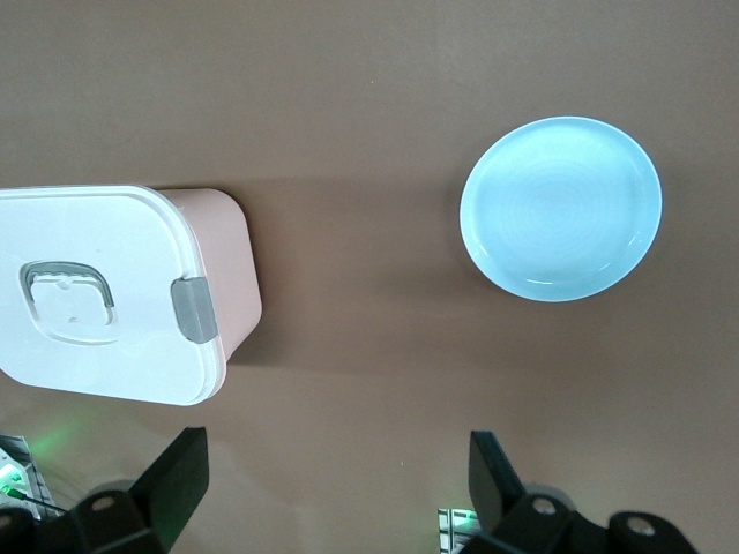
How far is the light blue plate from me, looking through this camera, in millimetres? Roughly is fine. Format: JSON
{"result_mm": 446}
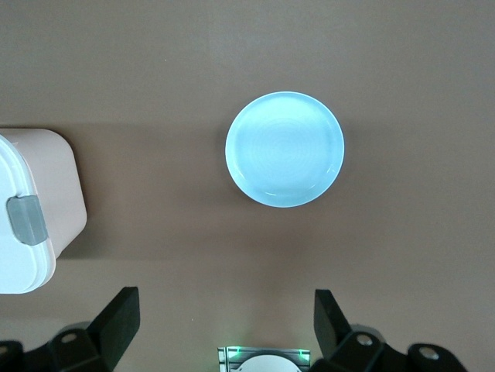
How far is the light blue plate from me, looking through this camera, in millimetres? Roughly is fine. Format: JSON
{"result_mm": 477}
